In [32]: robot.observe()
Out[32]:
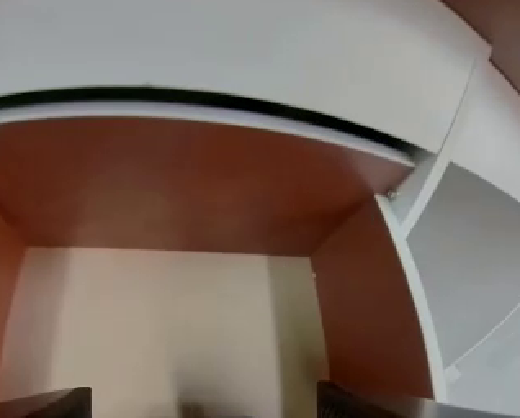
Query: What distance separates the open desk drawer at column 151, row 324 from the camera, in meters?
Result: 0.161 m
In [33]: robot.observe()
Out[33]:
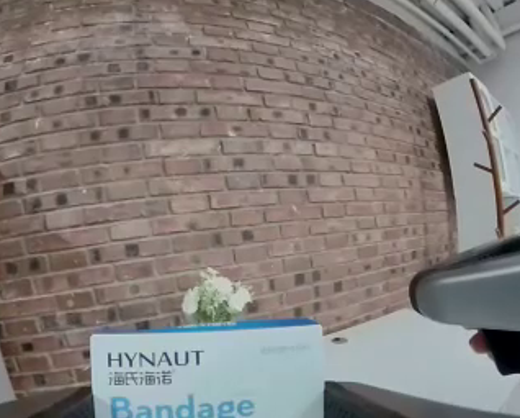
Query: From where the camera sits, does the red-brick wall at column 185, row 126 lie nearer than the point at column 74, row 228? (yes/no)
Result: no
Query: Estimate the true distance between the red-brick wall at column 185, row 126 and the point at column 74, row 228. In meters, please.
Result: 0.454 m
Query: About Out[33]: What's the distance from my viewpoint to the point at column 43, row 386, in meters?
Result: 0.434 m
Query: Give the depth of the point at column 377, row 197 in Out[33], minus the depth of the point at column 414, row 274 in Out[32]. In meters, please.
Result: 0.950 m
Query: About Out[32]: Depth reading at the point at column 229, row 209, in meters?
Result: 0.171 m
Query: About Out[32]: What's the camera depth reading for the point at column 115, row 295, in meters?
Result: 0.165 m
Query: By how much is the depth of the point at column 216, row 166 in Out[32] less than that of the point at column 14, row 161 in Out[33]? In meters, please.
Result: 0.381 m
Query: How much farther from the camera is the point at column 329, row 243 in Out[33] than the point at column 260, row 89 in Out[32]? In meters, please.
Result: 0.833 m
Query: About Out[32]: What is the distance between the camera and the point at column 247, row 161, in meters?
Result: 0.140 m
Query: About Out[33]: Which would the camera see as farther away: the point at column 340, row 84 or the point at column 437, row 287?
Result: the point at column 340, row 84
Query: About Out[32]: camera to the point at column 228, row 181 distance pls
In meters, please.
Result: 0.150 m
